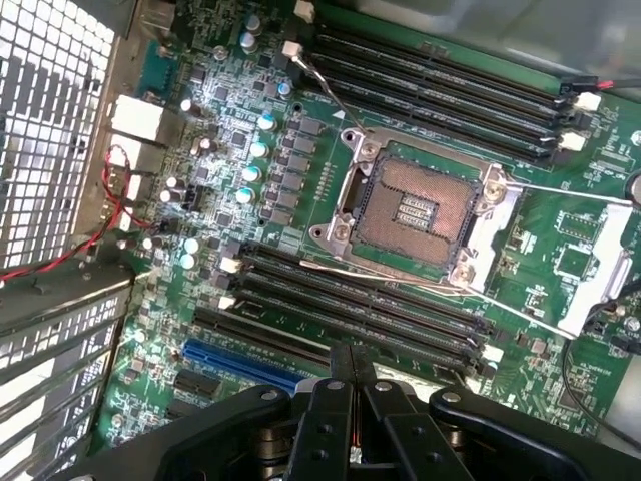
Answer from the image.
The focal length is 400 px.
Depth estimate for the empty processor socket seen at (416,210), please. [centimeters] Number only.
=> 21.7
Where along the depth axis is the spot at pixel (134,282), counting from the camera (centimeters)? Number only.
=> 23.4
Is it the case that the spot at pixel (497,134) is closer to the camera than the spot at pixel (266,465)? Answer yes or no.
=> No
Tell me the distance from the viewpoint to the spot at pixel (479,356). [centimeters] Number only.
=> 21.4
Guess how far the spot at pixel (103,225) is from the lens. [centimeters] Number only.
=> 21.3
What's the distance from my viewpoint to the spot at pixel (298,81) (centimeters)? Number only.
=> 20.1
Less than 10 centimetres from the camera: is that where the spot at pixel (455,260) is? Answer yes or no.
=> No
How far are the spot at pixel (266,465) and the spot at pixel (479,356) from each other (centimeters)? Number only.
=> 15.3
